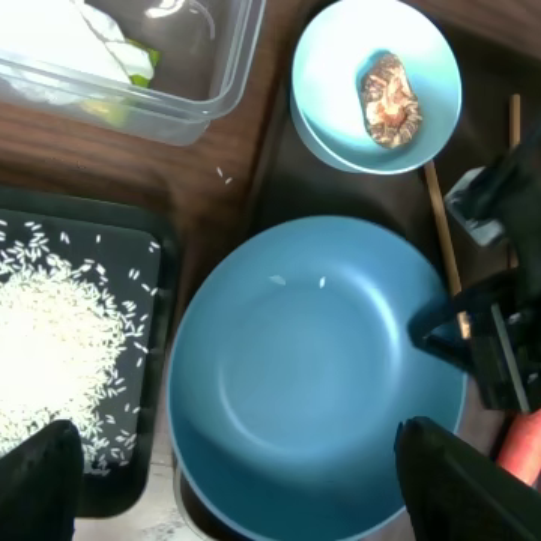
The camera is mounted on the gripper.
**the 3d offset from hand to the small light-blue bowl near 362,29 in hand frame
Say it as you would aloud.**
four inches right, three inches up and thirteen inches forward

